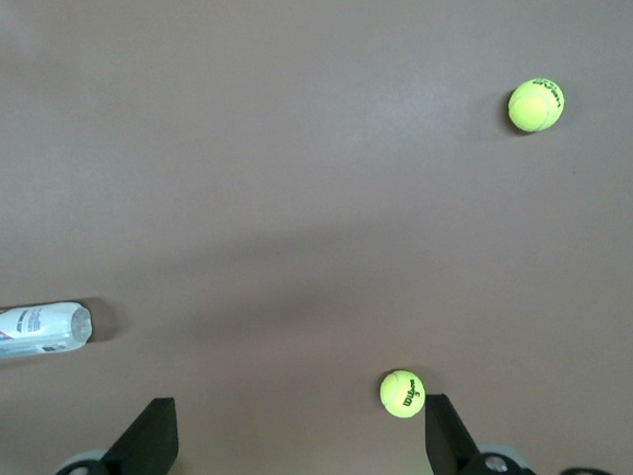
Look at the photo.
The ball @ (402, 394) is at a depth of 61.8 centimeters.
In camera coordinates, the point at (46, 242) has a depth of 68.1 centimeters.
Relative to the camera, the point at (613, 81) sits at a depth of 56.9 centimeters.
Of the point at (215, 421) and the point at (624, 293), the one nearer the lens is the point at (624, 293).
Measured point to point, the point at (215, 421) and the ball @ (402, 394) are 32.5 centimeters apart.
